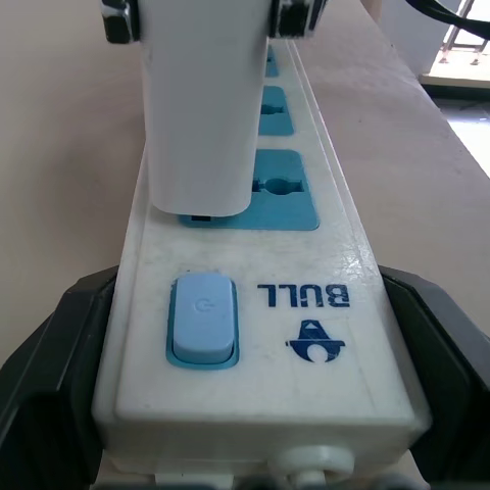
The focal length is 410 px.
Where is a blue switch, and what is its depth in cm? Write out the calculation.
Pixel: (203, 326)
Edges: (169, 321), (236, 321)
Apparent span = 236 - 169 = 67 px
Real span ≈ 1.2 cm
Depth = focal length × real span / apparent span = 410 × 1.2 / 67 = 7.3 cm
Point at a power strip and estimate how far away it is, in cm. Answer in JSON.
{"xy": [321, 393], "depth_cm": 6.8}
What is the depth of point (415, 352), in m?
0.074
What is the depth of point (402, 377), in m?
0.071
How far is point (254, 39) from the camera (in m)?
0.066
